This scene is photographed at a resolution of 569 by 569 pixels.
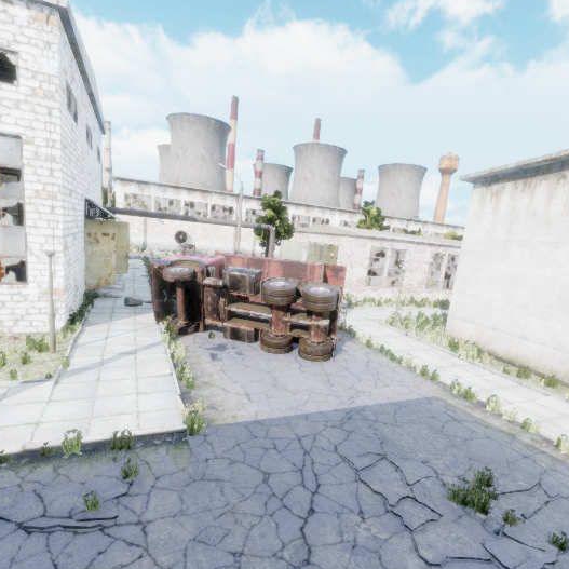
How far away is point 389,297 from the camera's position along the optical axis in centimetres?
2854

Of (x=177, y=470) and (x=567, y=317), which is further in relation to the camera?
(x=567, y=317)

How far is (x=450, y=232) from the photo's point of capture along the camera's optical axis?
53.5m

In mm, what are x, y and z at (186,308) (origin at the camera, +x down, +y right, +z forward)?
(1058, -4189, 14697)

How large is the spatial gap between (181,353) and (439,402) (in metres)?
8.47

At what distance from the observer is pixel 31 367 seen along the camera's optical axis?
10063 millimetres

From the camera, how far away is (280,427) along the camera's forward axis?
8.21 meters

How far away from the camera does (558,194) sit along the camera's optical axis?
1350 cm

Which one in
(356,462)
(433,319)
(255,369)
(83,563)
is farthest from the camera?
(433,319)

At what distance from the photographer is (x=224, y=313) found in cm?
1413

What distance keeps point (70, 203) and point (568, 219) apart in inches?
771

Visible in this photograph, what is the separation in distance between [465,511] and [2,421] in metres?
9.57

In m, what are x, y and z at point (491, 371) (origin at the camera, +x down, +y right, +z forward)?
(3.53, 8.28, 13.62)

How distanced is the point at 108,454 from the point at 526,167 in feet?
58.0

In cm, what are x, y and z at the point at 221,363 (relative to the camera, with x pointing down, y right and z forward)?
(276, -216, 1181)

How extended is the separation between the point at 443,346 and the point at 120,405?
1444 cm

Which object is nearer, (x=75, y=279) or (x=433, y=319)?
(x=75, y=279)

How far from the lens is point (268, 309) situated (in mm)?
14050

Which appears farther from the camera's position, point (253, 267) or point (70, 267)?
point (253, 267)

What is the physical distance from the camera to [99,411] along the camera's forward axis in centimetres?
809

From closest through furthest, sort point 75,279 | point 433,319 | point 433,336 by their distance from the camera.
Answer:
1. point 75,279
2. point 433,336
3. point 433,319

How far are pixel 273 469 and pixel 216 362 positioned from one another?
569 cm

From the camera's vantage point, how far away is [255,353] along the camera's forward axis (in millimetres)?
13086
